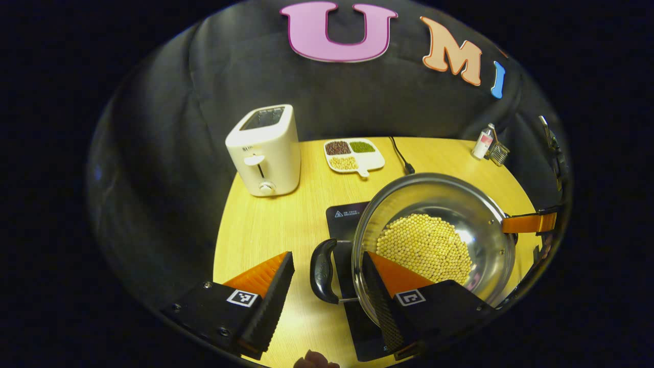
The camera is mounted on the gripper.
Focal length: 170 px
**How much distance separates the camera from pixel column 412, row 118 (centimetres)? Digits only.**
47.1

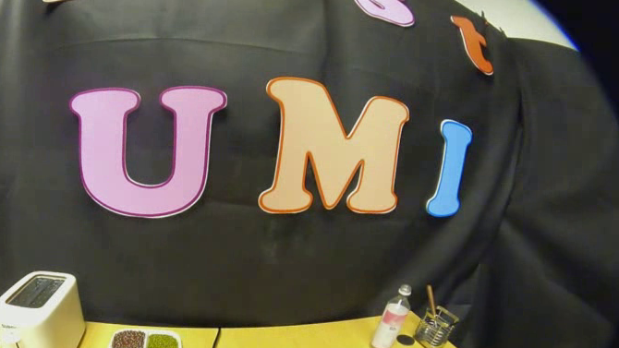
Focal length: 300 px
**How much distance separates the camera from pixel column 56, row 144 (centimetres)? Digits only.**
42.9

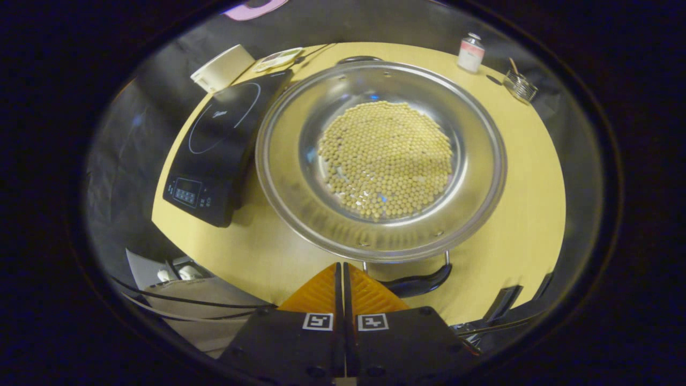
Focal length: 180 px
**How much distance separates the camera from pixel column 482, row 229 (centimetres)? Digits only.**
17.1

